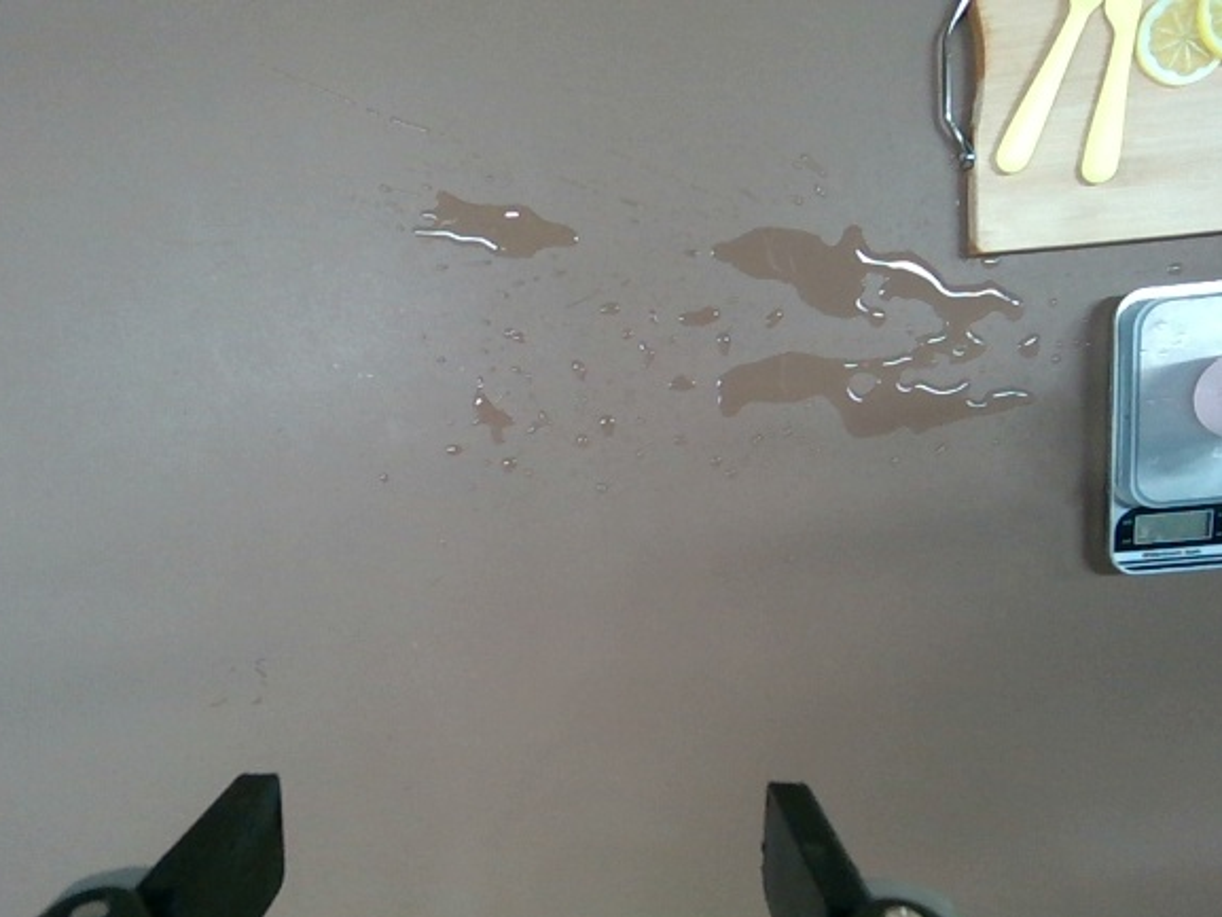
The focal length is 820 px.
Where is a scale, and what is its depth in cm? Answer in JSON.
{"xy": [1178, 361], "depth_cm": 54.9}
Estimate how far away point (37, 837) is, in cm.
68.9
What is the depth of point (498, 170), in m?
0.577
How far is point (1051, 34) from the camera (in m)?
0.536
